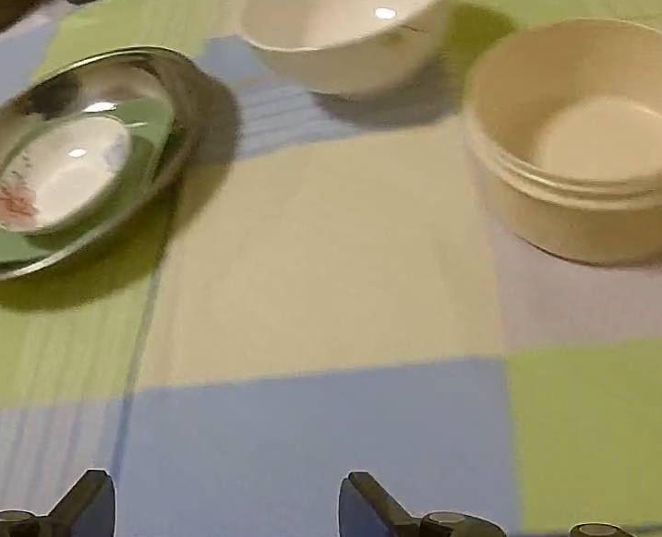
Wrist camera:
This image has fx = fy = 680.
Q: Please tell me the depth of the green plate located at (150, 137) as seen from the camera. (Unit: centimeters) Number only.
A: 43.2
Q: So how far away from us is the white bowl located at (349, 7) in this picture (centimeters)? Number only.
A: 41.2
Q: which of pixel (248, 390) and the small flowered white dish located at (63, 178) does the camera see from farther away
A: small flowered white dish located at (63, 178)
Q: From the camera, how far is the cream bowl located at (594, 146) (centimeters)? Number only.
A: 32.8
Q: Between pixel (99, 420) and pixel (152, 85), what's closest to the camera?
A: pixel (99, 420)
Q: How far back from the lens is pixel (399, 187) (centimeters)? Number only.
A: 34.8
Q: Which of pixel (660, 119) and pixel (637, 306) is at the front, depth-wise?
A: pixel (637, 306)
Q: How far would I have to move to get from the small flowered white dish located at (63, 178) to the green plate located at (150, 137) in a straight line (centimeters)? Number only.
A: 7.0
